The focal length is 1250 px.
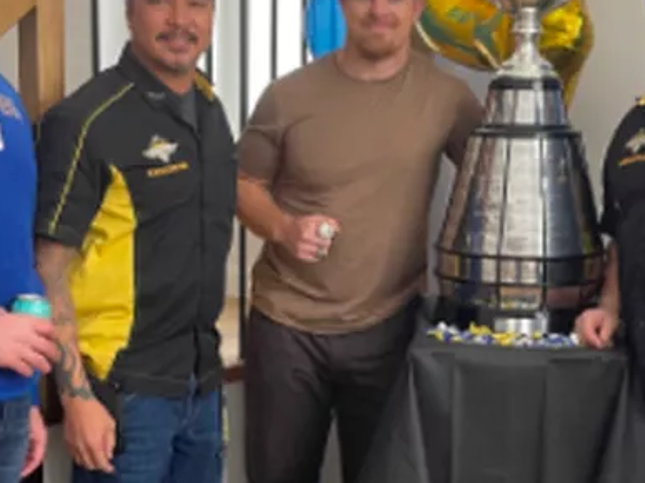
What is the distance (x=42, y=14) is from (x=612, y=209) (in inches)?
39.4

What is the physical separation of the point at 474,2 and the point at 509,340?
0.77 meters

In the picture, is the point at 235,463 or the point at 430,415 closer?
the point at 430,415

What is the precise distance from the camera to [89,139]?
6.42 ft

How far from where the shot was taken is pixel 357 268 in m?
2.30

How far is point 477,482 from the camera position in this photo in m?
1.92

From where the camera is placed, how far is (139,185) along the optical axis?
6.55 feet

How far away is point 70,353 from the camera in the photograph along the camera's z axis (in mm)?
1952

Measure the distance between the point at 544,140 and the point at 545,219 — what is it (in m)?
0.13

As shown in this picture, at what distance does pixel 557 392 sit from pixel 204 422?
64 cm

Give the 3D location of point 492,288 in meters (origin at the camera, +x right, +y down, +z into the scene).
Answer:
(0.27, 0.08, 1.99)

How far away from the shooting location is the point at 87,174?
1.95 metres

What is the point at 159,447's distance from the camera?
208 centimetres

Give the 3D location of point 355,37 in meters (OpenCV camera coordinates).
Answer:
(0.06, -0.37, 2.30)

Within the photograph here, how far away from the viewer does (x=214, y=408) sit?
86.7 inches

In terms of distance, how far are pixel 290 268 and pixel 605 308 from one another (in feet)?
2.06

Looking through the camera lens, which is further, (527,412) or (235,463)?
(235,463)

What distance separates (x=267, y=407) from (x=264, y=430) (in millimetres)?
54

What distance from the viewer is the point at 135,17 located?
6.71 feet

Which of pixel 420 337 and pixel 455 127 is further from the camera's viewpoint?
pixel 455 127

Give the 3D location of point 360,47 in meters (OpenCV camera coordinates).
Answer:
(0.07, -0.35, 2.30)
